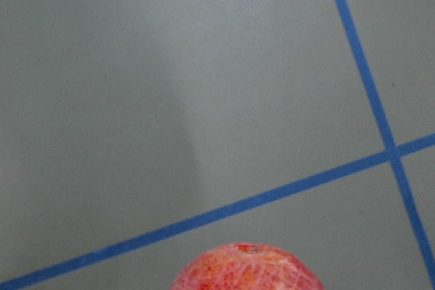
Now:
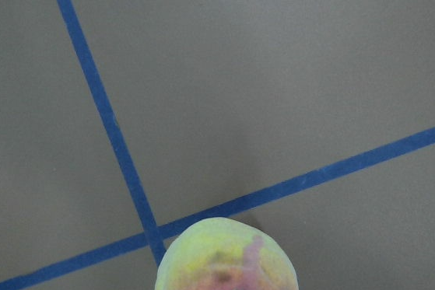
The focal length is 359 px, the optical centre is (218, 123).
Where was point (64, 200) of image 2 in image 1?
out of view
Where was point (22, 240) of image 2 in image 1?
out of view
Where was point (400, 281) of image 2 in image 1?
out of view
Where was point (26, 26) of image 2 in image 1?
out of view
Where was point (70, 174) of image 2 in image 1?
out of view
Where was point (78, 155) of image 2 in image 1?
out of view
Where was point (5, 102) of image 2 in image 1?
out of view
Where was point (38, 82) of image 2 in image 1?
out of view
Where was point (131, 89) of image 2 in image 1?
out of view
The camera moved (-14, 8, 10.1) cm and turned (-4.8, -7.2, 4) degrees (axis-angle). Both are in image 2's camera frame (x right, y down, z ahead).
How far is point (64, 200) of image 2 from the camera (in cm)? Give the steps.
In image 1: out of view, so can't triangulate
Depth by eye ≈ 25.9 cm
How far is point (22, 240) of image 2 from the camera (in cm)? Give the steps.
In image 1: out of view, so can't triangulate
Depth by eye ≈ 26.2 cm
